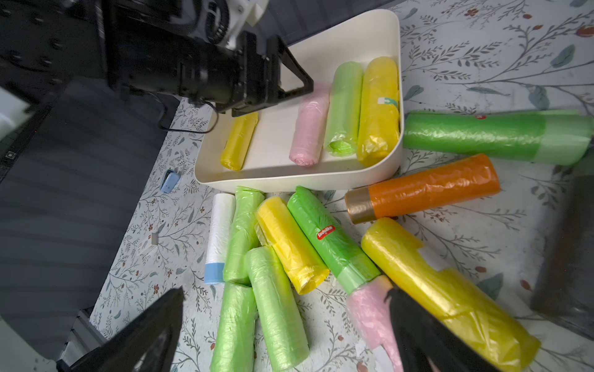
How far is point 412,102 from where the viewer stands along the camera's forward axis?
1.040 ft

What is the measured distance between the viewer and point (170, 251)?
0.471 m

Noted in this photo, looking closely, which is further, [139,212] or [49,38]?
[139,212]

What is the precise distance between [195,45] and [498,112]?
35.6cm

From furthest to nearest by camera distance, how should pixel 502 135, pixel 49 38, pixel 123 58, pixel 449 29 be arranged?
pixel 449 29
pixel 502 135
pixel 123 58
pixel 49 38

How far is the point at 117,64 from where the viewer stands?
170mm

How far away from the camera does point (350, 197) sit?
263 millimetres

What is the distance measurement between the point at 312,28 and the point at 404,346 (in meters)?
0.593

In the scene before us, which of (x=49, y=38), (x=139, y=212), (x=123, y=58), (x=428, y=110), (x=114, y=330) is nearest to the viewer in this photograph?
(x=49, y=38)

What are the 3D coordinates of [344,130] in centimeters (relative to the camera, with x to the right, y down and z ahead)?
(8.1, -7.0, 29.9)

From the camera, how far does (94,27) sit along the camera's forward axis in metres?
0.148

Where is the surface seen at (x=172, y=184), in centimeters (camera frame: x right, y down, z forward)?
(-30.7, 0.5, 55.7)

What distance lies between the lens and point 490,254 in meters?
0.213

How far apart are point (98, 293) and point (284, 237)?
0.679 meters

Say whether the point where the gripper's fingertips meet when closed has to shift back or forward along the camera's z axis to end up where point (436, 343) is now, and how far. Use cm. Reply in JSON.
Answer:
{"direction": "back", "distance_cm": 2.9}

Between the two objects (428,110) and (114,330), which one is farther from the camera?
(114,330)

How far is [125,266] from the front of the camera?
540 mm

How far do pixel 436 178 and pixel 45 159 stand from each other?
0.829 meters

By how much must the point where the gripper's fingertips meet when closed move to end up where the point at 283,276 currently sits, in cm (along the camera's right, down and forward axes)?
(-0.6, 6.9, 18.9)

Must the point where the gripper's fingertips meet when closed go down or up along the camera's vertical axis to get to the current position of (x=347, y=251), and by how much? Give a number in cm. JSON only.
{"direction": "down", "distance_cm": 2.5}

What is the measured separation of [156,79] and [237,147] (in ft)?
0.779

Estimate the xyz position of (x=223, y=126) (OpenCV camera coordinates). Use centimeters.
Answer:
(-14.0, -11.3, 45.3)

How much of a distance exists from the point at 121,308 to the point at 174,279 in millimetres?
183

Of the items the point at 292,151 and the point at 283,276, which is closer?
the point at 283,276

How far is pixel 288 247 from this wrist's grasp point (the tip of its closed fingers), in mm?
186

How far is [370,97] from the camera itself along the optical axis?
0.970 ft

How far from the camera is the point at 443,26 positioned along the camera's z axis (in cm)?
33.7
